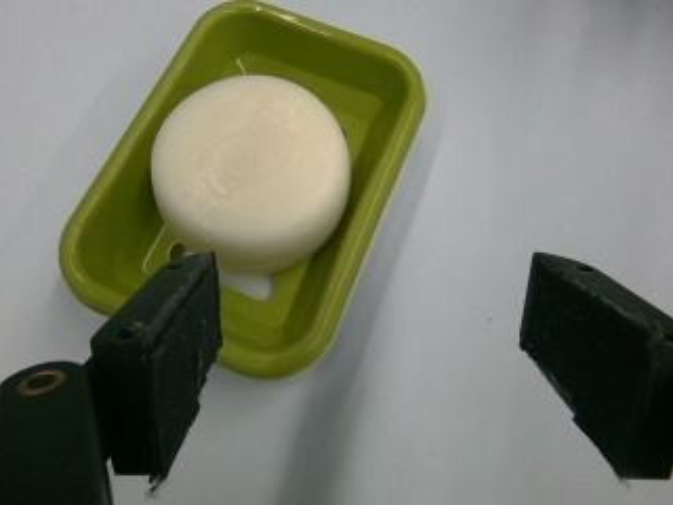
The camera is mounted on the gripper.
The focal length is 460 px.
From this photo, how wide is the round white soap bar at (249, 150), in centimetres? 6.4 cm
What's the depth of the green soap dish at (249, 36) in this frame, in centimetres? 18.7 cm
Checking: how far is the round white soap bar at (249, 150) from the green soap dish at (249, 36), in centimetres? 6.9 cm
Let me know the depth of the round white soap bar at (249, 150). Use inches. 5.8 in
